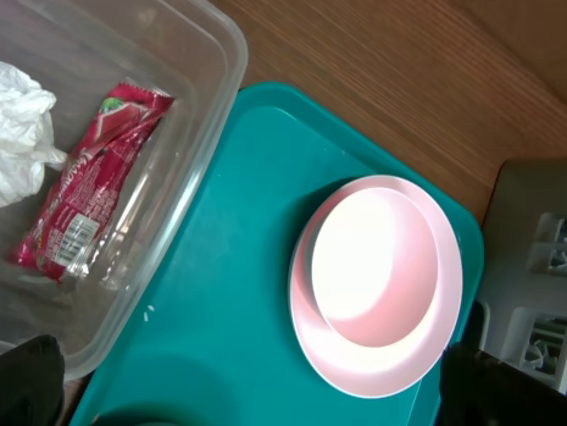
Of the spot at <144, 208> and the spot at <495, 59>, nearest the camera position is the spot at <144, 208>.
The spot at <253, 20> sits 32 cm from the camera.
The distance of the spot at <495, 59> from the spot at <144, 208> is about 42 cm.
The spot at <235, 342> is at a depth of 30 cm.
The z-distance from the camera to the spot at <65, 297> is 24 cm.
In this photo, of the spot at <316, 197> and the spot at <5, 155>, the one closer to the camera is the spot at <5, 155>.
